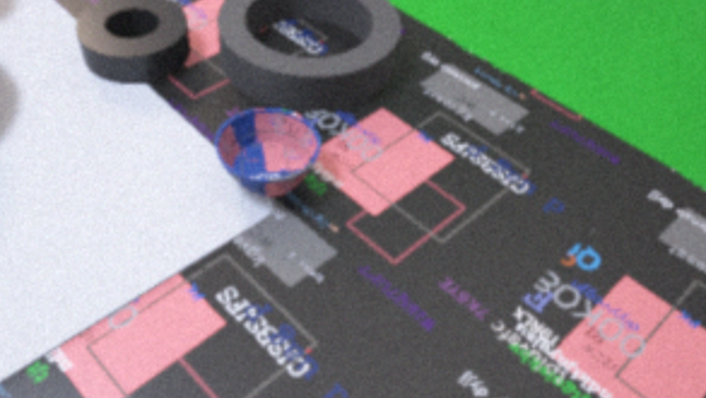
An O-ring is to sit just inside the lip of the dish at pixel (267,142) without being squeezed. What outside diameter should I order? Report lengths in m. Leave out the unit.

0.049

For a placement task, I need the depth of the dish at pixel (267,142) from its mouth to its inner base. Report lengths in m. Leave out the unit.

0.016

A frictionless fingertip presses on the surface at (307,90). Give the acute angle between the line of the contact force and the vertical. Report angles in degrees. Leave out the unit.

90

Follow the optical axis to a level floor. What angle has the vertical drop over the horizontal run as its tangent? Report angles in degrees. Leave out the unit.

47

